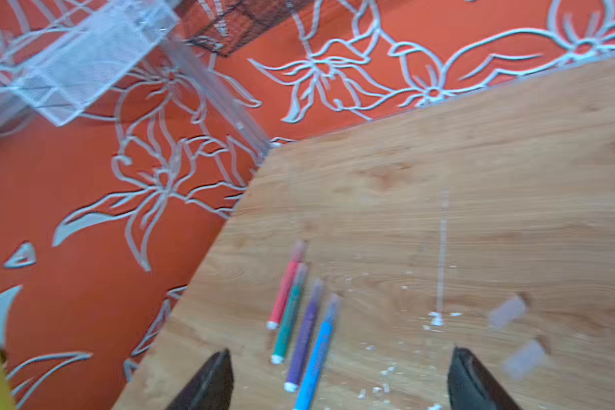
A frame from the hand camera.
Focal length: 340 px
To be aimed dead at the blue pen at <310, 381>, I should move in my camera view down.
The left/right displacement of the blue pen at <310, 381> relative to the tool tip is 33 millimeters left.
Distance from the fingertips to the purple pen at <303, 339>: 375 millimeters.
